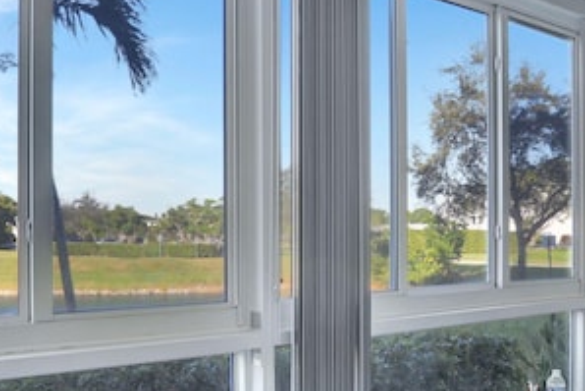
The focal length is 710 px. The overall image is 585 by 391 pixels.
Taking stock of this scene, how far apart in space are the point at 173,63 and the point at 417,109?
4.18 ft

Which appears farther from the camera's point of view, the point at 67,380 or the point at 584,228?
the point at 584,228

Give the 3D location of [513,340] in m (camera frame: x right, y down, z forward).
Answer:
(1.17, 0.77, 3.83)

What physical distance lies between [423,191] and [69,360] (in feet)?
5.93

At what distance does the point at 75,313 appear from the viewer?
2246mm

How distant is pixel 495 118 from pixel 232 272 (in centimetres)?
177

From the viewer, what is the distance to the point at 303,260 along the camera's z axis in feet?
8.36

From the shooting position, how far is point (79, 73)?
2.30m

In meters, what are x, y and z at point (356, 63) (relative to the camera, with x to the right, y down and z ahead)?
(0.24, -0.50, 2.74)

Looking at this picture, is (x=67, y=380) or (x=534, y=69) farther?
(x=534, y=69)

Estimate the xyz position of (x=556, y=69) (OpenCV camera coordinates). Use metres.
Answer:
(1.48, -0.71, 4.09)

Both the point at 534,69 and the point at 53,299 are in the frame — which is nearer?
the point at 53,299

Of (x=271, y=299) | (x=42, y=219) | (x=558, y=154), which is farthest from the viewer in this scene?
(x=558, y=154)

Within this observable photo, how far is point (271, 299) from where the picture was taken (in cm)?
259

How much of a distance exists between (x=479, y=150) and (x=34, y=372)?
240cm

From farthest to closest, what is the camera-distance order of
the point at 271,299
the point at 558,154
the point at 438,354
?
the point at 558,154 → the point at 438,354 → the point at 271,299

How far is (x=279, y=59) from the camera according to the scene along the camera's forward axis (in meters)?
2.63

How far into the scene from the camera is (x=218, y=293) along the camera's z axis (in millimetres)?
2585

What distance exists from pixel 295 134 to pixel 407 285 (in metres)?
1.03

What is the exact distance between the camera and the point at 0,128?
2142 millimetres

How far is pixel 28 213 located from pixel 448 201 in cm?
201

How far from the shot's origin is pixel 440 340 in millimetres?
3448

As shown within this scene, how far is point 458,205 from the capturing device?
3488 mm
